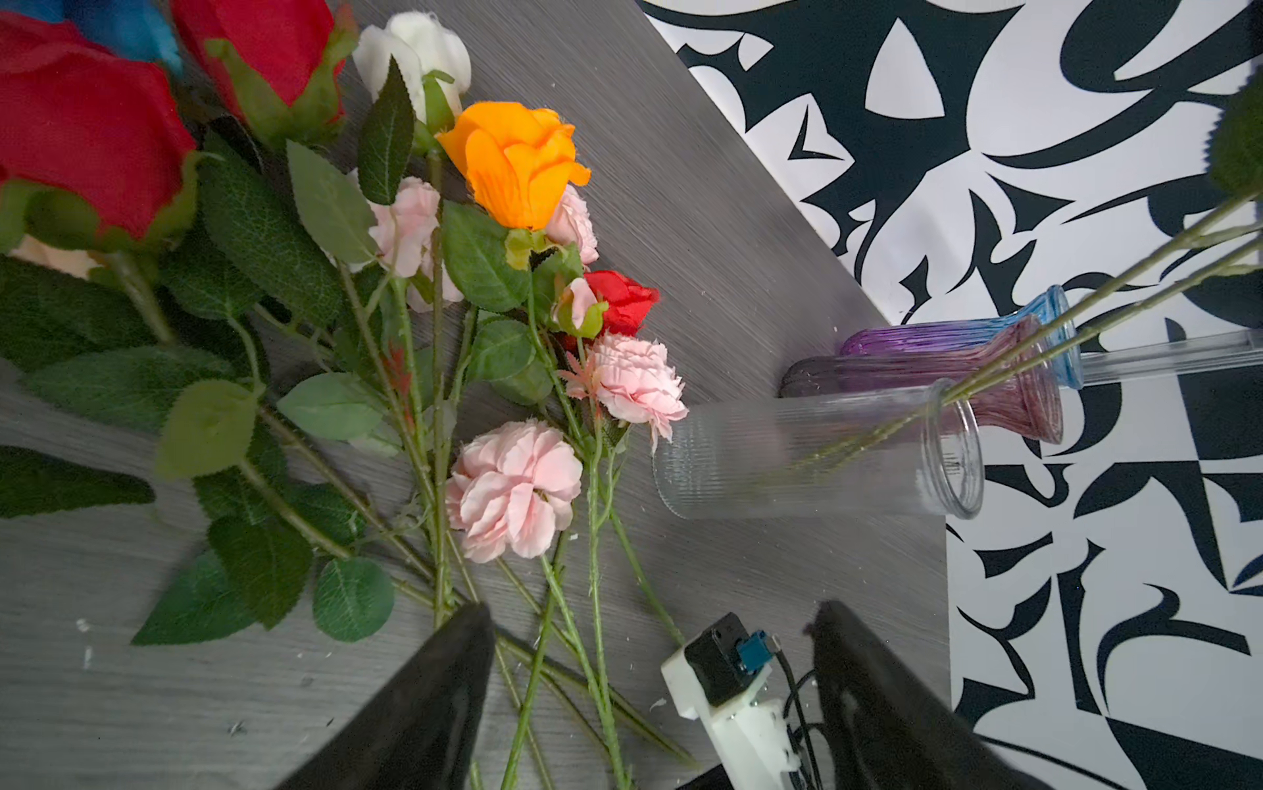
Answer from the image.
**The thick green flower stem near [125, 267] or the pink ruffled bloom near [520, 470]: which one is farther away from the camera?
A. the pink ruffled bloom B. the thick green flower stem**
A.

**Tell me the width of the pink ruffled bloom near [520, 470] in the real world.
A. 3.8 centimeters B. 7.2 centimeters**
B.

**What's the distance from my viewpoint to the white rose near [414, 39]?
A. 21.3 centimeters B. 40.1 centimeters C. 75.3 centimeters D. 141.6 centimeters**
A.

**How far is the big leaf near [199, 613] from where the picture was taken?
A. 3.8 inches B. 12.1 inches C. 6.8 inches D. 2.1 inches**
C.

